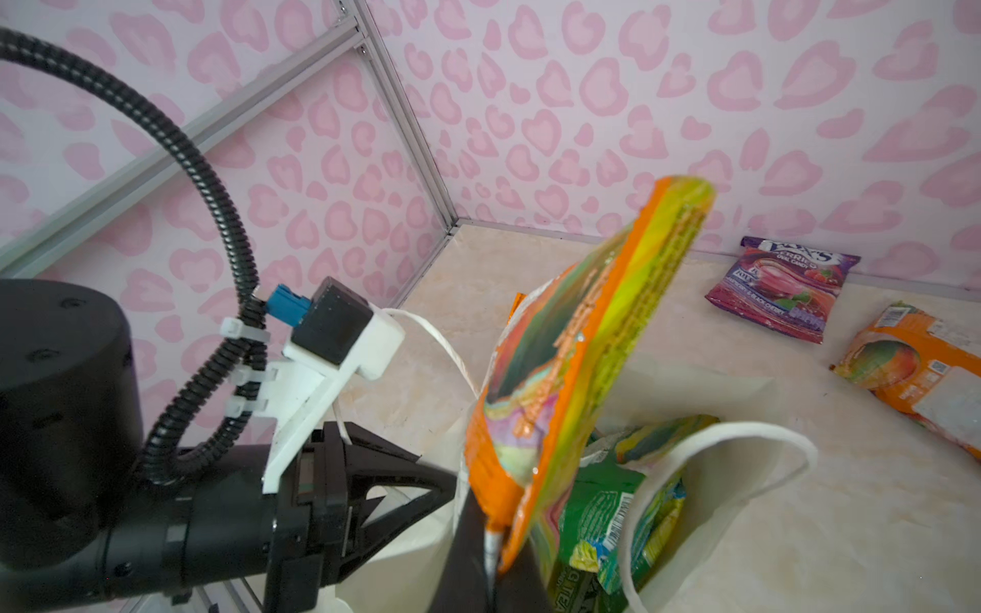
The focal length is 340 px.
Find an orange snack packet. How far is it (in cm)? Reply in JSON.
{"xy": [573, 346], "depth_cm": 6.6}
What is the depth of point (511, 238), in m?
0.739
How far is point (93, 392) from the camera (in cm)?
11.1
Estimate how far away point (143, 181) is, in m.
0.414
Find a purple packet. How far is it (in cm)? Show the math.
Location: (779, 287)
Endpoints: (762, 325), (796, 244)
Size in the image = sqrt((796 - 762)**2 + (325 - 244)**2) = 88 px
Actual size ~ 12.5 cm
Distance = focal length * actual size / size in the image = 340 * 12.5 / 88 = 48.3 cm
